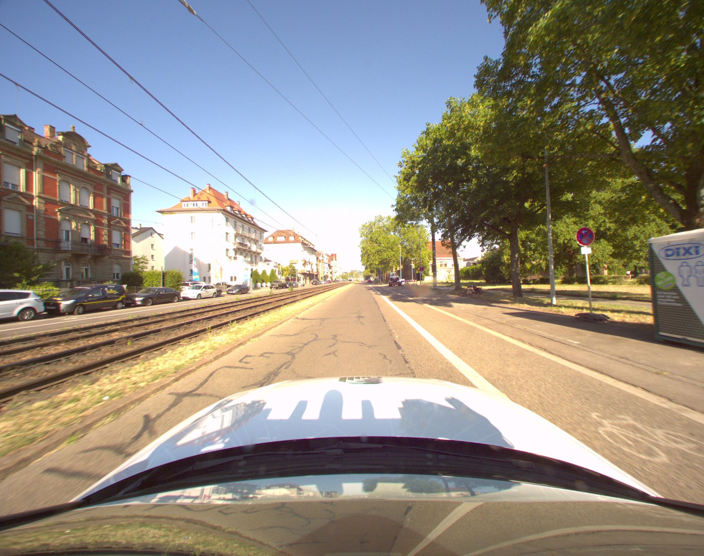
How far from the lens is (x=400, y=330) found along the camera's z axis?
773 centimetres

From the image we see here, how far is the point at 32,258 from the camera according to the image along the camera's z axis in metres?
18.9

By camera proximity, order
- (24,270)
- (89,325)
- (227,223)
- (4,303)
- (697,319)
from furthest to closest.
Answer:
(227,223)
(24,270)
(4,303)
(89,325)
(697,319)

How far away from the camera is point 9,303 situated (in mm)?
13125

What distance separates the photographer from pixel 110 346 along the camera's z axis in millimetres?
6466

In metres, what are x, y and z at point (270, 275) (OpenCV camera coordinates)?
(-22.58, -0.22, 68.93)

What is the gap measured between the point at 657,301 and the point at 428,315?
6.55 meters

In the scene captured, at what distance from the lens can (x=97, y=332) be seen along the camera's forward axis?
7.88m

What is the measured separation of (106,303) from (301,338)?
1923 centimetres

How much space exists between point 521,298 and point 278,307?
45.0 feet

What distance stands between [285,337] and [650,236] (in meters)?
8.78

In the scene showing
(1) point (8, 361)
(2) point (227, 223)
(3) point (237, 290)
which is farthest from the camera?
(2) point (227, 223)

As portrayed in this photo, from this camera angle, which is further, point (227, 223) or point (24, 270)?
point (227, 223)

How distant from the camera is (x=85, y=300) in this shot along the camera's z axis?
650 inches

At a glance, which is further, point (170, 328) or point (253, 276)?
point (253, 276)

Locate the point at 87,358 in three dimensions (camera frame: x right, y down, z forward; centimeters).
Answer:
(-578, 173, 564)

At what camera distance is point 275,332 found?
7.65 meters

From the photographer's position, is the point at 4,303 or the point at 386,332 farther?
the point at 4,303

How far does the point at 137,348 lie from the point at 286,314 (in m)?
5.67

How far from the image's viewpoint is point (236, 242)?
57.2 meters

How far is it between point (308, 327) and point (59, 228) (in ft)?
102

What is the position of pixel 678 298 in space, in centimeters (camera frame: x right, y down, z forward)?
(641, 44, 525)

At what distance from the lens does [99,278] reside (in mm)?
27896
